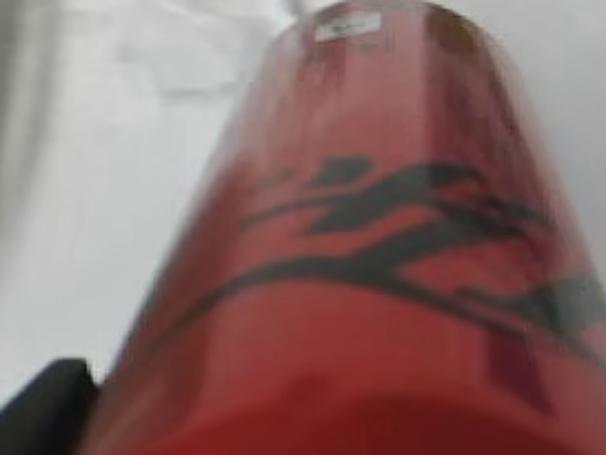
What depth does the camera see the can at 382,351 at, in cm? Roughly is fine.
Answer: 8 cm
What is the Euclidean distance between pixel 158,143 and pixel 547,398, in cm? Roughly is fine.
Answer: 21 cm
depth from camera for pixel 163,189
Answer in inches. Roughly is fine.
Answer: 11 in
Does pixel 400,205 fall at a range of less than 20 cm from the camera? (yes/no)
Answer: yes
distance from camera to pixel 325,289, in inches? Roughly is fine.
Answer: 4 in
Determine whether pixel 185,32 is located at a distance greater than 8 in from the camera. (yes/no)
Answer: yes
